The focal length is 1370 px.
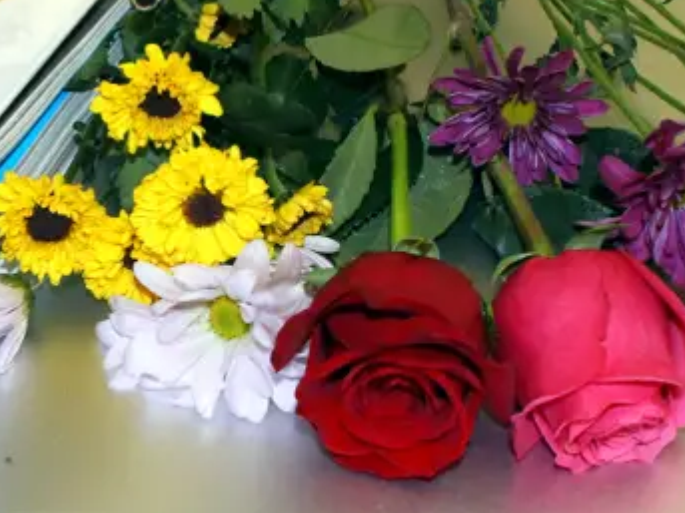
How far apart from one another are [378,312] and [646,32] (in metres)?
0.22

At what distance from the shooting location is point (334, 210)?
0.62 m

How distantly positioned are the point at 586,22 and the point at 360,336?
257mm

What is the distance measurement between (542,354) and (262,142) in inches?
6.7

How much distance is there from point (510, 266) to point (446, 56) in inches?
6.4

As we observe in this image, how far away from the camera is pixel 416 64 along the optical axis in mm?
752

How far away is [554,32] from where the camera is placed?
2.56ft

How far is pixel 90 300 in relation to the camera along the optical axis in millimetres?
671

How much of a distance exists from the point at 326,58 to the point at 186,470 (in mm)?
200

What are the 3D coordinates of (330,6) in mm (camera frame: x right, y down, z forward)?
(-7, -125, 697)

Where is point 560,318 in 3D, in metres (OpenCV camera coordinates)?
(0.08, 0.02, 0.55)

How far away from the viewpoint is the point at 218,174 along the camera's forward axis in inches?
23.8

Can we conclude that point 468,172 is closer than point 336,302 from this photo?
No

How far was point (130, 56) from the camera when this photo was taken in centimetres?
69

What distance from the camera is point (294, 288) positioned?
58 cm

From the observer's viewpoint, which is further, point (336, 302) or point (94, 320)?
point (94, 320)

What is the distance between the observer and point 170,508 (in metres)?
0.59

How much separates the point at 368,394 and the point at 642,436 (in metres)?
0.12

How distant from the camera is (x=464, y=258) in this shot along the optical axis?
67 centimetres

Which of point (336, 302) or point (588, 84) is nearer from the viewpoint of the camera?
point (336, 302)

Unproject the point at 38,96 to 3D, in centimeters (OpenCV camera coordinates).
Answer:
(-15, -8, 66)
